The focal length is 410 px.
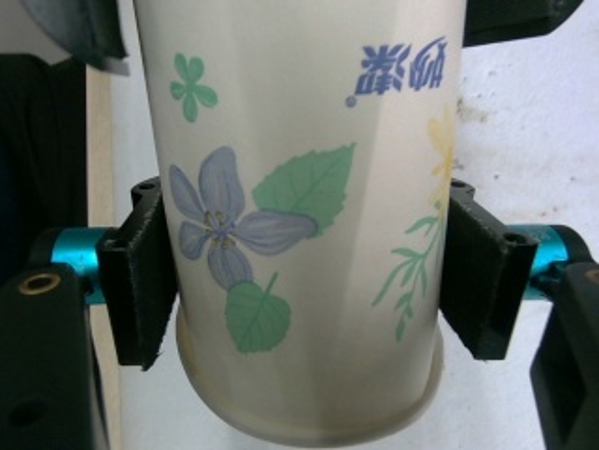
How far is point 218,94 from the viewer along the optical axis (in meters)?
0.06

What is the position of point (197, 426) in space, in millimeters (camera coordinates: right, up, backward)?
(-41, -81, -160)

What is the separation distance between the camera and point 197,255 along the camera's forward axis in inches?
3.05

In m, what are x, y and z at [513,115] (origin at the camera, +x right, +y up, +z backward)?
(0.108, 0.055, -0.214)

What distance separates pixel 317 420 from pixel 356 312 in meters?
0.03

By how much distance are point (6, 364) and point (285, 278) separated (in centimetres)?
4.4

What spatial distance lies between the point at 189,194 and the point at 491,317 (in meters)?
0.06

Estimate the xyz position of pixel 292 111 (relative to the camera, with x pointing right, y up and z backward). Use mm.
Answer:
(-1, 18, -63)

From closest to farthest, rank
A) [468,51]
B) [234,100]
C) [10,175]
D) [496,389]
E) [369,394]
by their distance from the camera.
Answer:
[234,100]
[369,394]
[496,389]
[468,51]
[10,175]

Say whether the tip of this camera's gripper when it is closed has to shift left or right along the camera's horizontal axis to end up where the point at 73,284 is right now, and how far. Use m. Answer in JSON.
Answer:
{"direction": "left", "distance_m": 0.037}

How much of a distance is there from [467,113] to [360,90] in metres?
0.17

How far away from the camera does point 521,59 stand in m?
0.22

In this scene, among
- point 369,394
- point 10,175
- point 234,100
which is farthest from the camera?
point 10,175

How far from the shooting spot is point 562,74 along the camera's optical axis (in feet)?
0.73

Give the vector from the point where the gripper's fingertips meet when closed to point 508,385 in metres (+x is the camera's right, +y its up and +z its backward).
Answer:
(0.088, -0.061, -0.065)

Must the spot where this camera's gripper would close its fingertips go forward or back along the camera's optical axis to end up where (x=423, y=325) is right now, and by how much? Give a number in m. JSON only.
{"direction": "back", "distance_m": 0.025}

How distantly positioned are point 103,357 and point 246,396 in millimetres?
107

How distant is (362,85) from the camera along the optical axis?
6.3 cm

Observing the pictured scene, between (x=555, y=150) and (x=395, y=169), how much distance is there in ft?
0.59

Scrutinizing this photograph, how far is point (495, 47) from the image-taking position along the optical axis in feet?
0.74

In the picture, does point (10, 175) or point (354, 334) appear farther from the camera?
point (10, 175)

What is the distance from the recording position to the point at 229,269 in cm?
7.5

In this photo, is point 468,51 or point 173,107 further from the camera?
point 468,51

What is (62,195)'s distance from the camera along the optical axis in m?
0.29

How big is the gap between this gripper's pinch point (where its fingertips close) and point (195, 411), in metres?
0.09

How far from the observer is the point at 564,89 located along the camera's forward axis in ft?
0.73

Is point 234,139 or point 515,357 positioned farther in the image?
point 515,357
